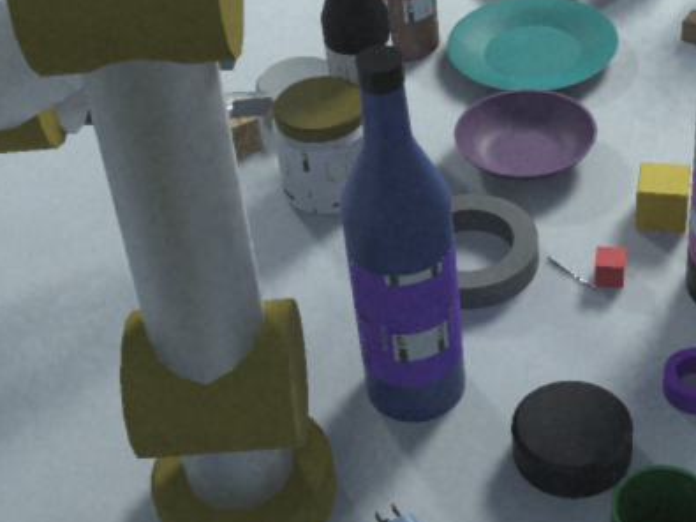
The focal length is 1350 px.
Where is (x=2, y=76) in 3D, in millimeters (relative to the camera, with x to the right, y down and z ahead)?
(-217, -116, 850)

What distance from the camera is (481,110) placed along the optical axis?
1249 millimetres

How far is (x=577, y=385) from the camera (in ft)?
3.194

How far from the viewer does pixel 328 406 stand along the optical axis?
3.387ft

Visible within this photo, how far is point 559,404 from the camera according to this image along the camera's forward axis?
3.157 ft

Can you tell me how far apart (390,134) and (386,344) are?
0.173 m

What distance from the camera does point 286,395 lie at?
2.765 feet

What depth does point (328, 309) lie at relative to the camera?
3.639 ft

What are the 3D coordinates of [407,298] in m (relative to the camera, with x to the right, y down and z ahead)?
(0.041, 0.026, 0.924)

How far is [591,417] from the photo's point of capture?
95.1cm

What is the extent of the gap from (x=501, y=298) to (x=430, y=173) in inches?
9.04

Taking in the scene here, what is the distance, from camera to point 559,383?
0.977 metres

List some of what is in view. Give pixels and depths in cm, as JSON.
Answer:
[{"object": "plate", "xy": [533, 43], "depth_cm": 135.2}]
